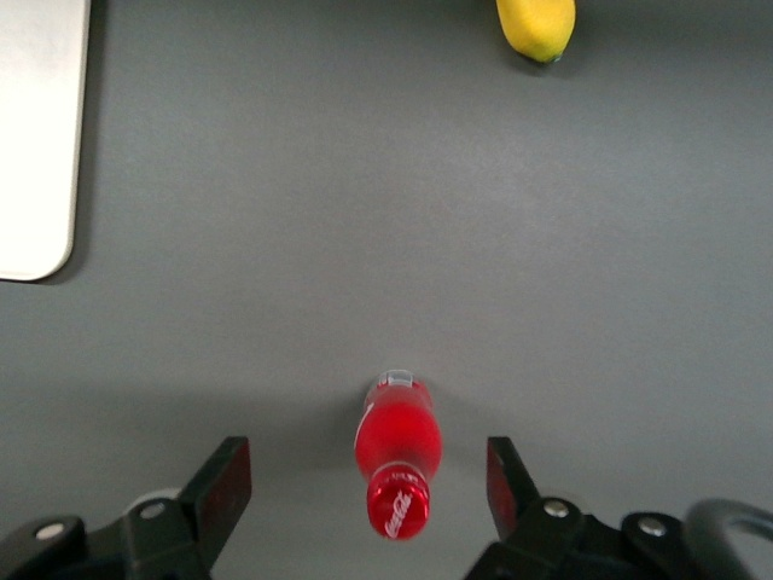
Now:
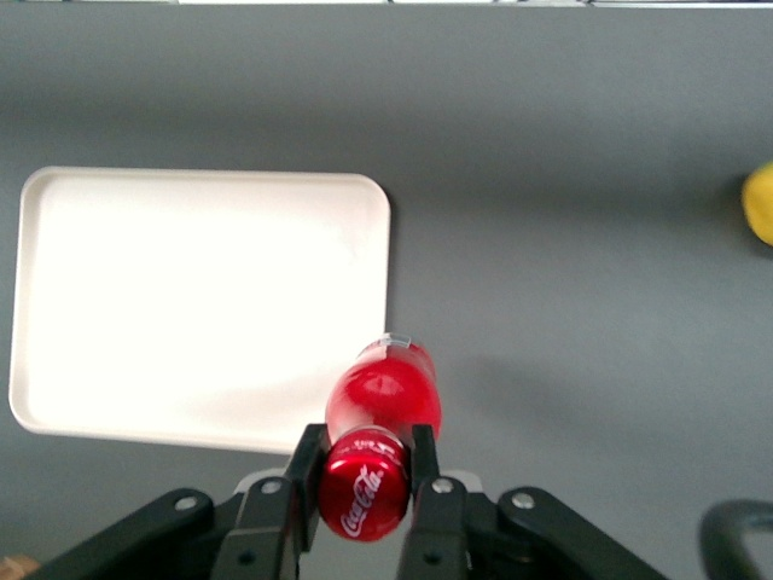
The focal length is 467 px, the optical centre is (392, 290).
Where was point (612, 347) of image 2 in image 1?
[343, 163]
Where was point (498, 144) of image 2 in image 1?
out of view
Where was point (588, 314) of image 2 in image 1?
[318, 125]
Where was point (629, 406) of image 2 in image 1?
[359, 231]
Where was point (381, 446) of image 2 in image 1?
moved
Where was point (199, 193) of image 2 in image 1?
out of view
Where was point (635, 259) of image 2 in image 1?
[375, 64]
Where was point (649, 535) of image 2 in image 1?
[374, 378]
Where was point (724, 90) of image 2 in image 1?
out of view
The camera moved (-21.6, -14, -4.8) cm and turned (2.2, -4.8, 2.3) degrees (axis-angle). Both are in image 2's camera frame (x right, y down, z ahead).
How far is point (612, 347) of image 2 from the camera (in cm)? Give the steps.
Same point in image 1: (343, 163)
Lens distortion: small
Without the rotation = (343, 163) rotated by (-2.2, 4.8, -2.3) degrees = (378, 184)
Parallax in x = 378 - 612 = -234 px
Pixels from centre = 378 - 392 = -14 px
Depth = (focal length · move right - pixels from centre · move ahead) / parallax = (467 · (-21.6) - (-14) · (-4.8)) / (-234) = (-10087.2 - 67.2) / (-234) = -10154.4 / (-234) = 43.4 cm
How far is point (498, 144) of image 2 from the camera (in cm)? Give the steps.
Same point in image 1: out of view, so can't triangulate
Depth ≈ 44.3 cm
